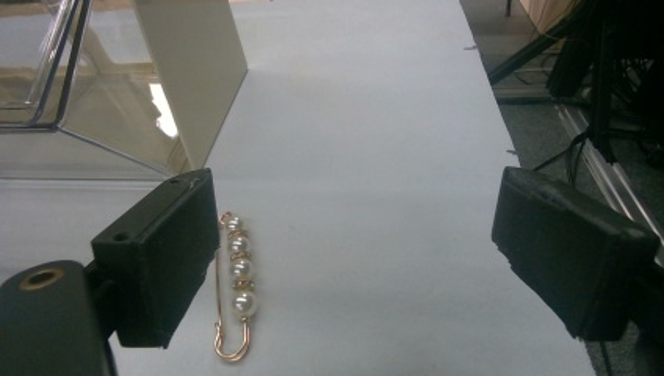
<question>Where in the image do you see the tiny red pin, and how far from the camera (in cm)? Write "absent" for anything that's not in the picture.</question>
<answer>absent</answer>
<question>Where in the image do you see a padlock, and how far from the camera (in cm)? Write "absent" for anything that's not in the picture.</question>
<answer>absent</answer>
